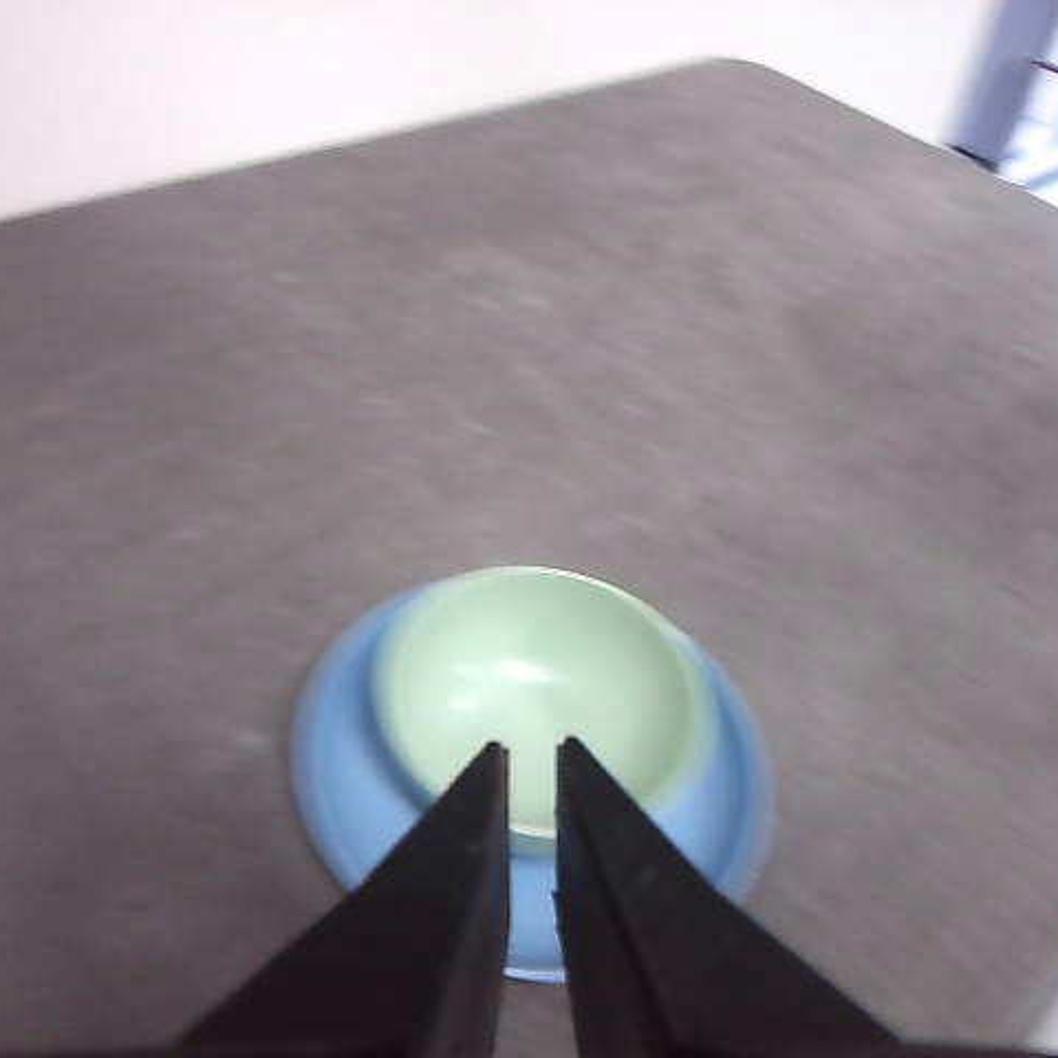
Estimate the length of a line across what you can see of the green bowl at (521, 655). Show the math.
Physical size ≈ 14.3 cm
Edges: (402, 617), (680, 783)
Apparent size = √((680 − 402)² + (783 − 617)²) = 324 px
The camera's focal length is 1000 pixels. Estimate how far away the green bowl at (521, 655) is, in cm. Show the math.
Distance from the camera = focal length × physical size ÷ apparent size = 1000 × 14.3 ÷ 324 = 44.1 cm
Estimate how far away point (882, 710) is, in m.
0.50
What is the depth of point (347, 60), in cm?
84.1
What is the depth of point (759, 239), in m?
0.85
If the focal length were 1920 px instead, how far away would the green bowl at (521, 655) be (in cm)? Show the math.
Distance from the camera = focal length × physical size ÷ apparent size = 1920 × 14.3 ÷ 324 = 84.7 cm
